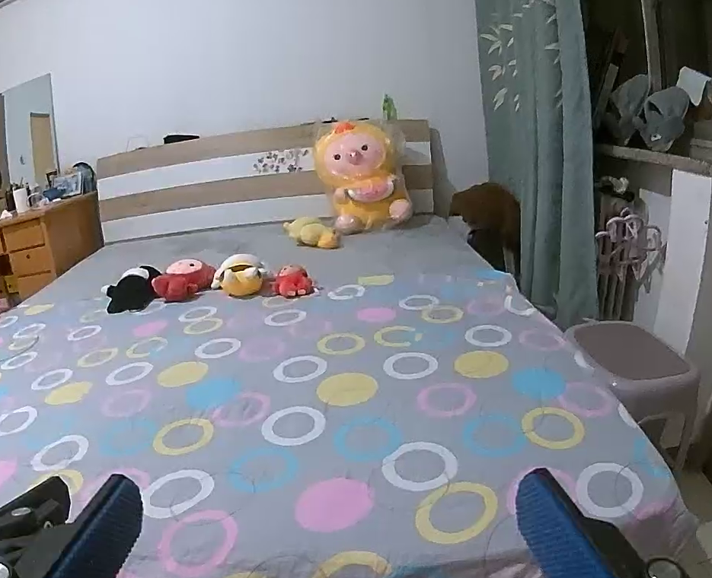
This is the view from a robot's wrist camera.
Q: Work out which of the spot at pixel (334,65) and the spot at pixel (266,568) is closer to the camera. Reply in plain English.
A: It's the spot at pixel (266,568).
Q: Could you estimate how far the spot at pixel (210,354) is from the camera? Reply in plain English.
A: Its depth is about 1.01 m.
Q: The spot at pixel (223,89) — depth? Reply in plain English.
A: Roughly 2.23 m.
